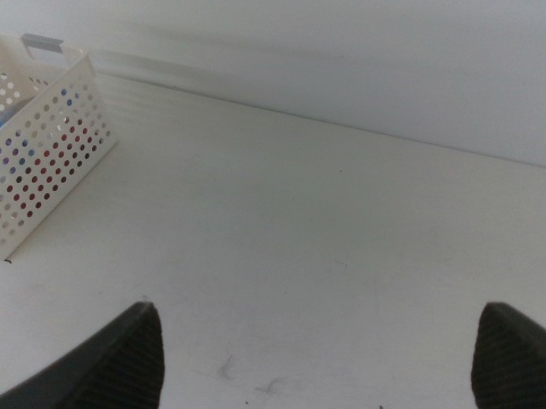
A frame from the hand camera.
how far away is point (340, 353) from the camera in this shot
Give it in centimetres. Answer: about 50.7 centimetres
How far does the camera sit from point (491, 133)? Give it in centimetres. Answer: about 62.3 centimetres
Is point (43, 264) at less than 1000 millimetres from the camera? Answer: yes
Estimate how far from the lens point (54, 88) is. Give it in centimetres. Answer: about 61.3 centimetres
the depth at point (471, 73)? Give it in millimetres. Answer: about 572 millimetres
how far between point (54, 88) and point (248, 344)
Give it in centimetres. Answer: about 37.3 centimetres
